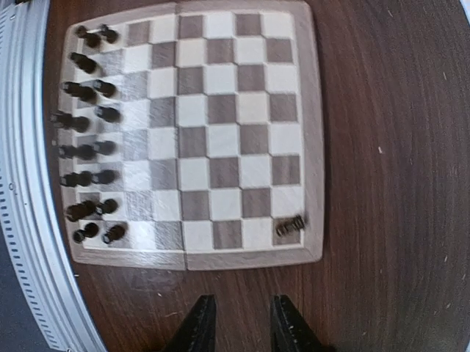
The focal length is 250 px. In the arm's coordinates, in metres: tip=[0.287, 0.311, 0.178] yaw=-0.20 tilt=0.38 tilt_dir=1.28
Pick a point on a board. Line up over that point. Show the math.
Board: at (217, 135)
Where the gripper would land: (235, 225)
Offset right in the image ≈ -0.016 m
Offset up in the image ≈ 0.087 m
Image right, in the arm's axes = (cos(yaw), sin(yaw)) = (cos(-0.20), sin(-0.20)) = (0.980, -0.199)
Image up, in the arm's axes = (-sin(yaw), cos(yaw)) = (0.199, 0.980)
Move = offset right × image right + offset up × image up = -0.016 × (0.980, -0.199) + 0.087 × (0.199, 0.980) = (0.002, 0.088) m
New position = tip + move = (0.287, 0.311) + (0.002, 0.088) = (0.289, 0.399) m
Length of the move = √(0.002² + 0.088²) = 0.088 m
Lined up to begin with (within 0.02 m)? 0.088 ≥ 0.02, so no
